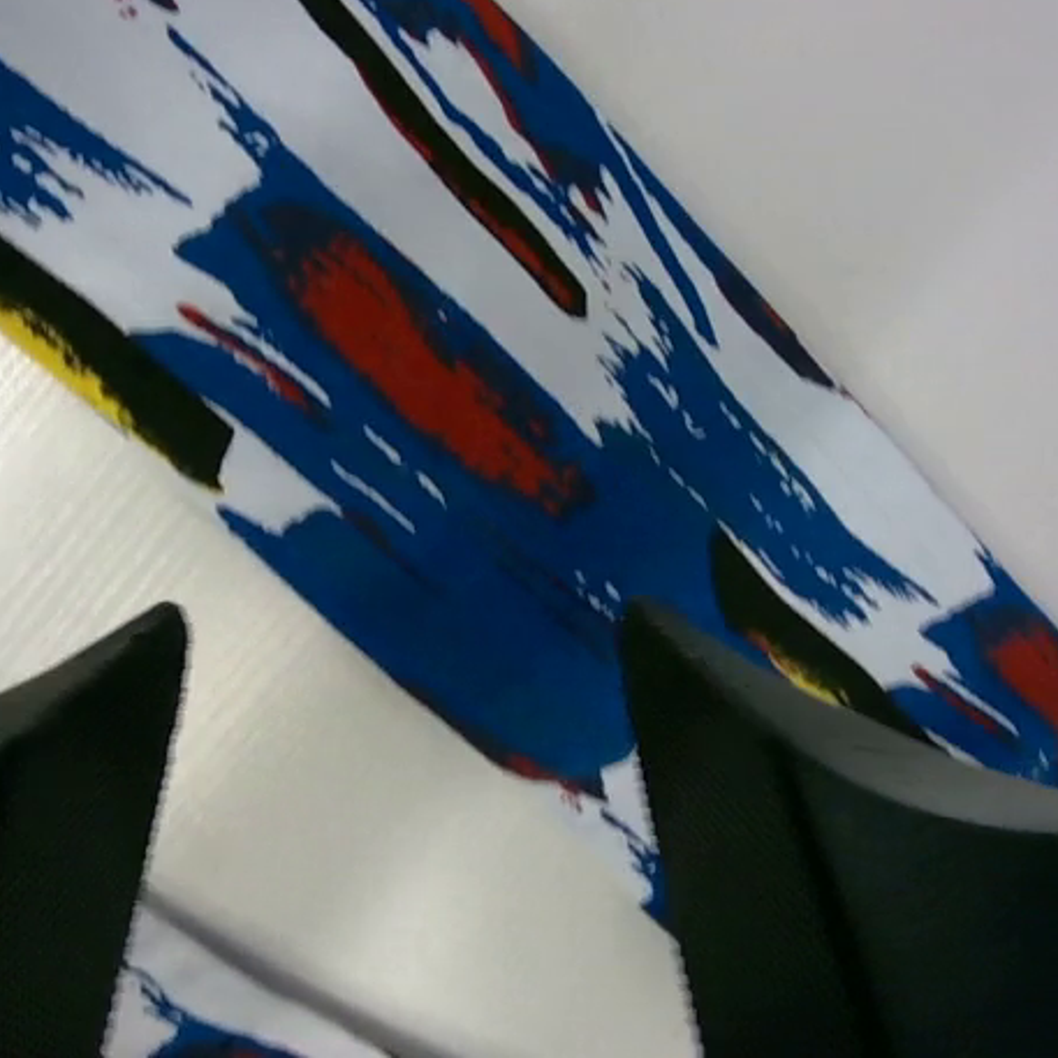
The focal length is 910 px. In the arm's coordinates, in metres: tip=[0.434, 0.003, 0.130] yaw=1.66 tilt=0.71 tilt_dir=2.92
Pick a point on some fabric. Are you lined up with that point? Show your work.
Fabric: pixel (281, 195)
Going straight down, the gripper lands at: (293, 489)
Offset right in the picture ≈ -0.002 m
Offset up in the picture ≈ 0.080 m
Picture right, in the arm's axes = (cos(yaw), sin(yaw)) = (cos(1.66), sin(1.66)) = (-0.089, 0.996)
Picture up, in the arm's axes = (-sin(yaw), cos(yaw)) = (-0.996, -0.089)
Move = offset right × picture right + offset up × picture up = -0.002 × (-0.089, 0.996) + 0.080 × (-0.996, -0.089) = (-0.080, -0.009) m
Target = tip + move = (0.434, 0.003) + (-0.080, -0.009) = (0.354, -0.006) m
Length of the move = √((-0.080)² + (-0.009)²) = 0.081 m
Lined up (within 0.02 m)? 0.081 ≥ 0.02, so no
